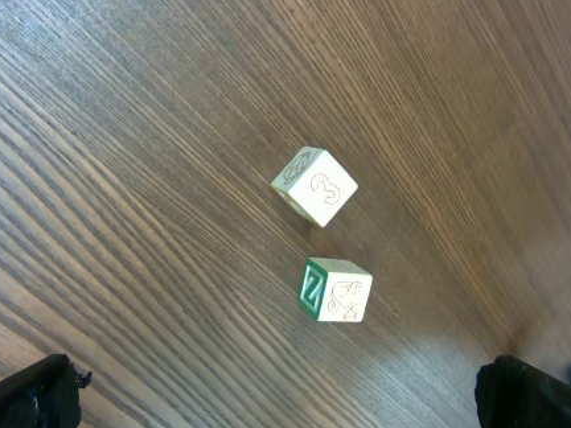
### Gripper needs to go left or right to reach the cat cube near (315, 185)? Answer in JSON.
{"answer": "right"}

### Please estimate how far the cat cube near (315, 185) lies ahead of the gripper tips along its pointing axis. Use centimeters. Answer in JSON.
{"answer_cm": 13.9}

